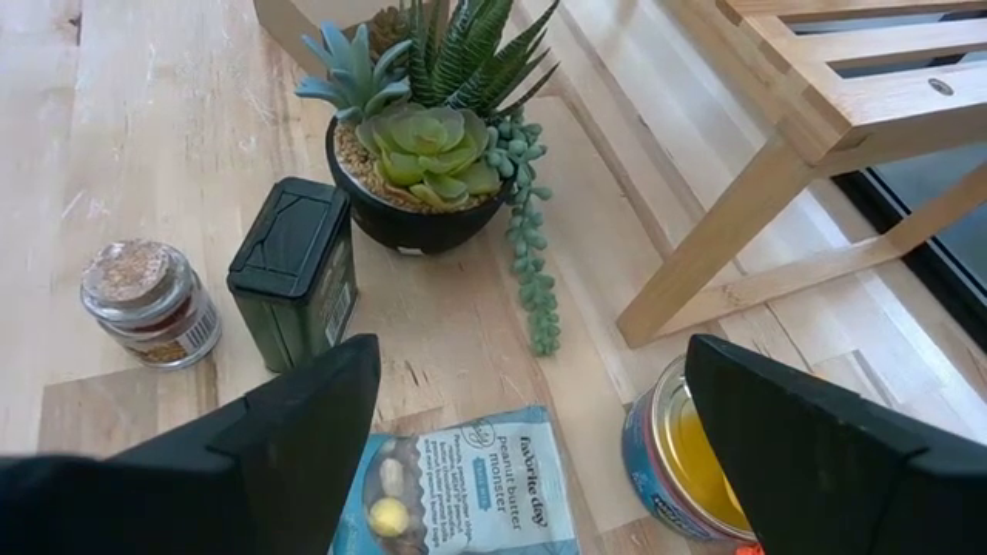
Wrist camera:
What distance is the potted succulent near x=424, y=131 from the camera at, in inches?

About 9.6 inches

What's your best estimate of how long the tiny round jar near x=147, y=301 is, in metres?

About 0.064 metres

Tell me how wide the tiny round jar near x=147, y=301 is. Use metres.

About 0.042 metres

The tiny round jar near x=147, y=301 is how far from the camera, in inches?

About 7.9 inches

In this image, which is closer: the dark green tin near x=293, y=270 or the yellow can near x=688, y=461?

The dark green tin

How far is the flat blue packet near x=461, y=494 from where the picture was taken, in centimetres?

About 21.3 centimetres

